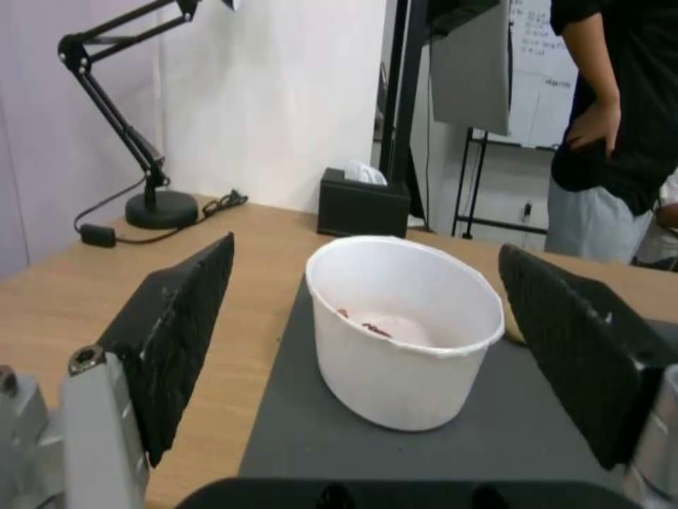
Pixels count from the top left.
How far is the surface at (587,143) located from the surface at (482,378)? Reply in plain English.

distance from the surface at (587,143) to the surface at (482,378) is roughly 85 centimeters

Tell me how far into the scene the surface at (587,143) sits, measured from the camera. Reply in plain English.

The depth of the surface at (587,143) is 98 centimeters.

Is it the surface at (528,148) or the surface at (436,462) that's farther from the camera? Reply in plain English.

Of the surface at (528,148) and the surface at (436,462), the one farther from the camera is the surface at (528,148).

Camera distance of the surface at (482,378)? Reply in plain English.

From the look of it, the surface at (482,378) is 43 centimeters from the camera.

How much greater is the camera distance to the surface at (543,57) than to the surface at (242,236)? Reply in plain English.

Seen from the camera, the surface at (543,57) lies further off than the surface at (242,236) by about 176 centimeters.

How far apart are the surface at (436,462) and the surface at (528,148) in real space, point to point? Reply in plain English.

The surface at (436,462) and the surface at (528,148) sit about 287 centimeters from each other.

